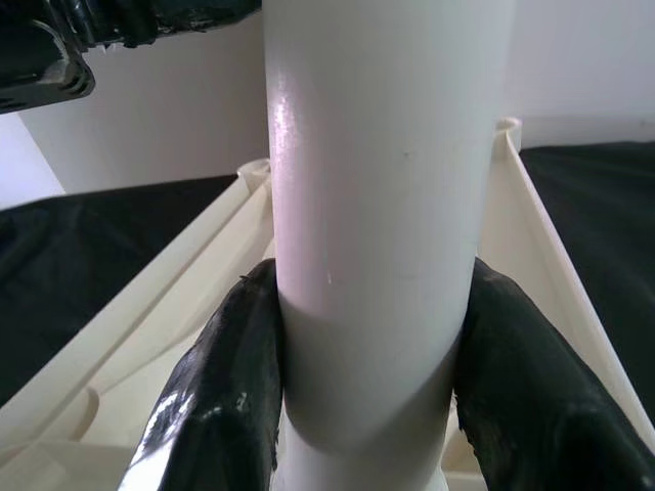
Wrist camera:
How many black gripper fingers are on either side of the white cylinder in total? Two fingers
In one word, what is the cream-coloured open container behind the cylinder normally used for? Storage
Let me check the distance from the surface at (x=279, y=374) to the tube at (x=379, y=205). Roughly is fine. about 37 millimetres
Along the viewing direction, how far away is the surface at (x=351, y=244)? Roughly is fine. about 64 millimetres
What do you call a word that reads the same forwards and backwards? A palindrome
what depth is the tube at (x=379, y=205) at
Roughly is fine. about 62 millimetres
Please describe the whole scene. A smooth white cylinder is held upright between the dark, shiny fingers of a gripper. Behind it is a cream-coloured open container with raised edges, and there is a black surface on both sides. The background is a plain pale wall, and another black part shows at the top left.
